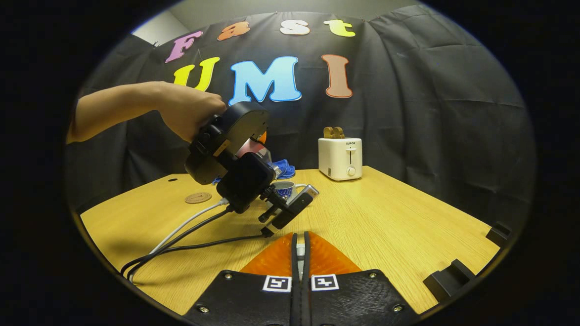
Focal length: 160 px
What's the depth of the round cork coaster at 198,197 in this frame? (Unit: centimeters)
~43.4 centimeters
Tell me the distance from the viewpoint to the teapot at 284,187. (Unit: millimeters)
~342 millimeters
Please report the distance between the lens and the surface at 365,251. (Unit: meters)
~0.176 meters
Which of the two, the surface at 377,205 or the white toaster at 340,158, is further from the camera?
The white toaster at 340,158
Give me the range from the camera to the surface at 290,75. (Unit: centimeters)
~67.6 centimeters
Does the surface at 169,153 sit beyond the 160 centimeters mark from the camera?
No
